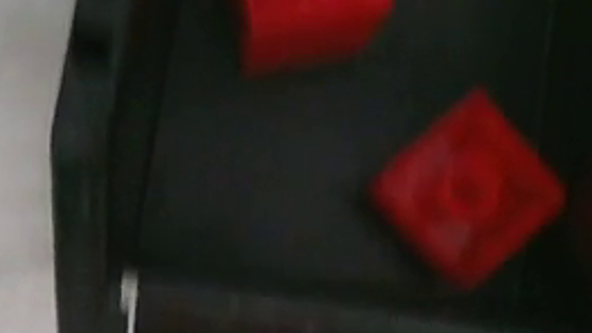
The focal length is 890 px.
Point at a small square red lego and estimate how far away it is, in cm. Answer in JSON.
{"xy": [471, 192], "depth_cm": 20.6}
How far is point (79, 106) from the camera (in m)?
0.145
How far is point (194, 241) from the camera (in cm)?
22.1
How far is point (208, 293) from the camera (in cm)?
17.9
